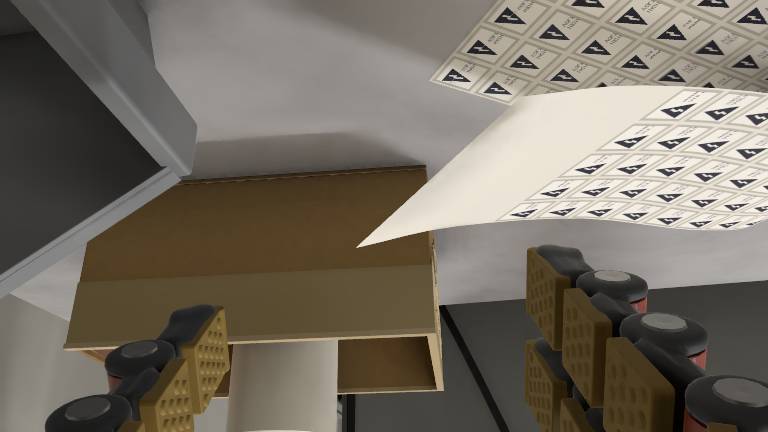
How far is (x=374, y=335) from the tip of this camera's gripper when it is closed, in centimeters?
16.9

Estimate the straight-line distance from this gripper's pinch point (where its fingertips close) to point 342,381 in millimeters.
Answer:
304

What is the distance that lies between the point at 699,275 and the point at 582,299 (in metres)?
0.45

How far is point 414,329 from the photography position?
33.1 cm

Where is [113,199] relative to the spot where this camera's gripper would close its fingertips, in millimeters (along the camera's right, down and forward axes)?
(-89, -40, 62)

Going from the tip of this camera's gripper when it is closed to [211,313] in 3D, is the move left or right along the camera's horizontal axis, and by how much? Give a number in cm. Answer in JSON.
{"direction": "left", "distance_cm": 4.2}

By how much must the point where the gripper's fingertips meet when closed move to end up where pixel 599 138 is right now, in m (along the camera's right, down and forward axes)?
(0.074, -0.061, 0.061)

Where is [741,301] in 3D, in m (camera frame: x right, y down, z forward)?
(0.331, 0.079, 0.624)

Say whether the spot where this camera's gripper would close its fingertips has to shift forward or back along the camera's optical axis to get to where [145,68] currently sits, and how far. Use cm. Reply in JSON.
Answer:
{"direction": "forward", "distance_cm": 4.3}

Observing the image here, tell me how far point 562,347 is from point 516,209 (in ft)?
0.44

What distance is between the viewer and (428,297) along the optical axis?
13.31 inches

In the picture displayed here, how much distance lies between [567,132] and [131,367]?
14.3 cm

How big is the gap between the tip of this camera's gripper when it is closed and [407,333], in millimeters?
168

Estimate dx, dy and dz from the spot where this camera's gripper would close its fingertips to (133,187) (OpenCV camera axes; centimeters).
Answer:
(-8.3, -4.5, 6.3)

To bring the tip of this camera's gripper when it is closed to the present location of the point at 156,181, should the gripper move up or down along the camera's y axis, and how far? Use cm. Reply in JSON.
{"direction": "up", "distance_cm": 4.7}

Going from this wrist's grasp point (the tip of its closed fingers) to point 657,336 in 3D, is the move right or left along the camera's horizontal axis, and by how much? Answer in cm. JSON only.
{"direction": "right", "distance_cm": 5.0}

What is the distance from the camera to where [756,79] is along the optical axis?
307 millimetres

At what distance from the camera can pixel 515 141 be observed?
7.97 inches

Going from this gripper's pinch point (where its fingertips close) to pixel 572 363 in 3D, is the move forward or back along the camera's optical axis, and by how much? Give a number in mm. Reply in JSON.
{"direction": "back", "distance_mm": 24}

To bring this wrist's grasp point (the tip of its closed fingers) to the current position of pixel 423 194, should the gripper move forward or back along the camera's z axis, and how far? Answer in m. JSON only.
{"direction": "forward", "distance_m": 0.053}
